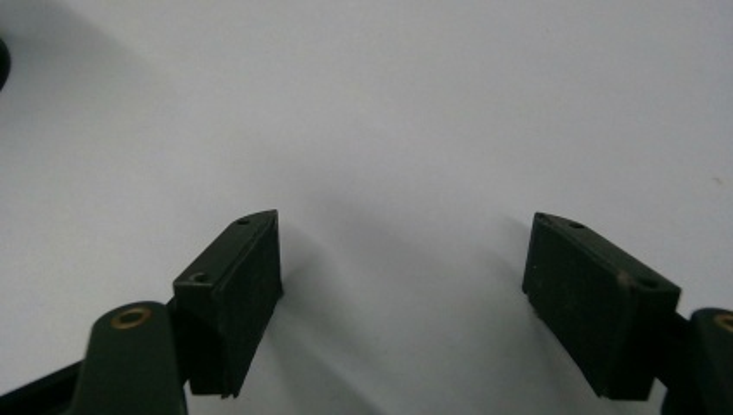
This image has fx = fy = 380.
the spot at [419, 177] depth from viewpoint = 12.4 cm.
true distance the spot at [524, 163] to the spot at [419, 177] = 3.6 cm.
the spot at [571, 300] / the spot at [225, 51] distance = 15.3 cm.
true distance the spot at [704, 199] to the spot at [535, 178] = 5.3 cm.
